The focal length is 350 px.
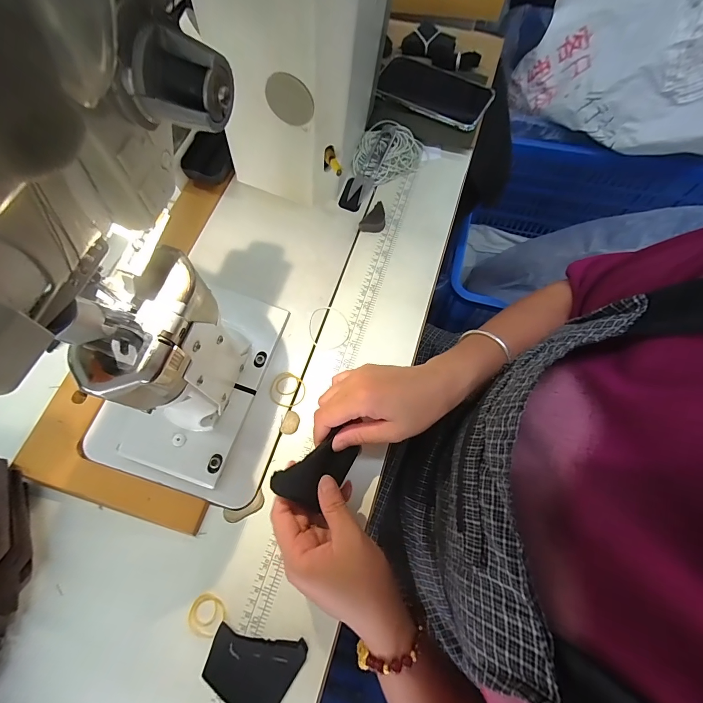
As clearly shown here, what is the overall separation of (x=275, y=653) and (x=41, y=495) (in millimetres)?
277

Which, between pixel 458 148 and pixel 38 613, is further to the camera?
pixel 458 148

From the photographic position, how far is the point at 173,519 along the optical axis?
33.0cm

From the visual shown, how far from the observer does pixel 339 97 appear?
33.9cm

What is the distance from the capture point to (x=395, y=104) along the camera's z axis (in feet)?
1.620

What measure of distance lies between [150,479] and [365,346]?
254 mm

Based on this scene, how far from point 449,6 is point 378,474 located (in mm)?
823

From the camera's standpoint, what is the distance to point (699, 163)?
0.691m

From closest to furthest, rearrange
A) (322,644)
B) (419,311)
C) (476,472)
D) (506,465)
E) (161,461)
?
(506,465), (476,472), (322,644), (161,461), (419,311)

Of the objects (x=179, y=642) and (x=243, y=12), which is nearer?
(x=243, y=12)

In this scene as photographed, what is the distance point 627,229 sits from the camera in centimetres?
64.8

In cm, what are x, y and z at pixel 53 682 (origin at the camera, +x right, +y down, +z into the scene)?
(-25.4, 28.1, 29.4)

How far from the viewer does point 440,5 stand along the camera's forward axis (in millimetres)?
640

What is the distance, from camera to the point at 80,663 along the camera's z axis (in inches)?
11.79

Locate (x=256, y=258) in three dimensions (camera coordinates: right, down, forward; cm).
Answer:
(-11.6, -11.3, 42.2)

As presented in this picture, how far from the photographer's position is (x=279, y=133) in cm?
36.6

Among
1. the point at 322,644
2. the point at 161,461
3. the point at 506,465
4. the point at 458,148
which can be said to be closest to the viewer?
the point at 506,465

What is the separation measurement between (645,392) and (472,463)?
0.108 m

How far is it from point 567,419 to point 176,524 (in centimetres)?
34.4

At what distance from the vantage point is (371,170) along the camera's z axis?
46.9 cm

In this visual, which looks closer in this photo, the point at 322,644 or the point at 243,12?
the point at 243,12

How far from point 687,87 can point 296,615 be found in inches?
38.66

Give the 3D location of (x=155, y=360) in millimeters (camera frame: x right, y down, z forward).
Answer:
(-115, 5, 203)
